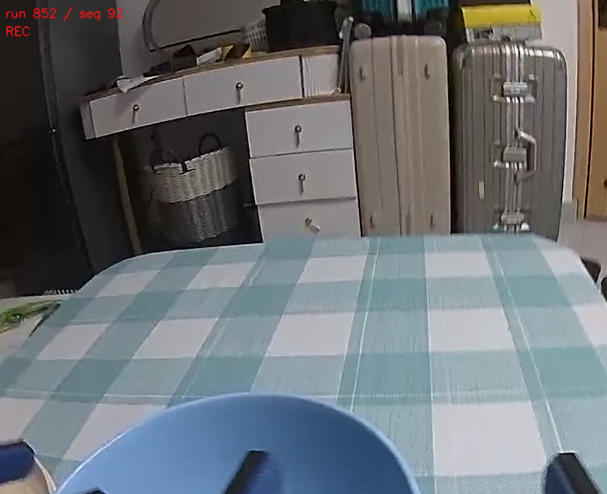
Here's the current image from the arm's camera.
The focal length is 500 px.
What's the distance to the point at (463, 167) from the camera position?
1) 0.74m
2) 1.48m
2)
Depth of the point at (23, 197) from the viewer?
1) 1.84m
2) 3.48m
1)
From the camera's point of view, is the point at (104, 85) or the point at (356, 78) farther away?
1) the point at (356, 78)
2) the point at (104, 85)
2)
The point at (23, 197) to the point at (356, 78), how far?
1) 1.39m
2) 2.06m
1)
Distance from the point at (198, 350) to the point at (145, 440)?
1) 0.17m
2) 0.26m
2)
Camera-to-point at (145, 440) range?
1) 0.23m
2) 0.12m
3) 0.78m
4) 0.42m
1)
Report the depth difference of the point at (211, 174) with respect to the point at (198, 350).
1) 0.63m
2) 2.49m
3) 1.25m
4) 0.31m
3)
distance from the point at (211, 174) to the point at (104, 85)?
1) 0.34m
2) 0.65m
2)
